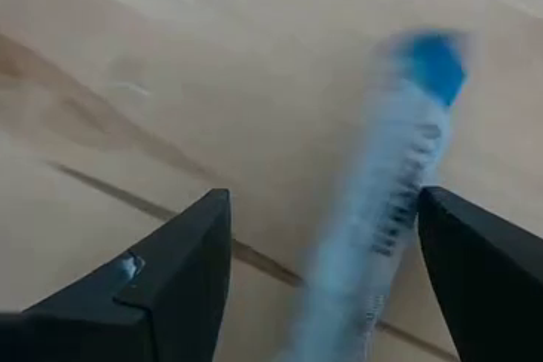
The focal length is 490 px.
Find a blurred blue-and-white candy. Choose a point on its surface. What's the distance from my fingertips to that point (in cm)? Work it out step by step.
Where the fingertips would meet: at (341, 215), depth: about 10.9 cm
Blurred blue-and-white candy: at (392, 187), depth: about 11.0 cm
Forward = object depth - fingertip depth = 11.0 - 10.9 = 0.1 cm
Right of the fingertips: about 1.2 cm
Down from the fingertips: about -0.6 cm
Straight-line distance = sqrt(forward^2 + right^2 + down^2) = sqrt(0.1^2 + 1.2^2 + (-0.6)^2) = 1.3 cm
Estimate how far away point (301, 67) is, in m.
0.125
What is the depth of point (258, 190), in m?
0.118
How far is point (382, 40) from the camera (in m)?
0.127
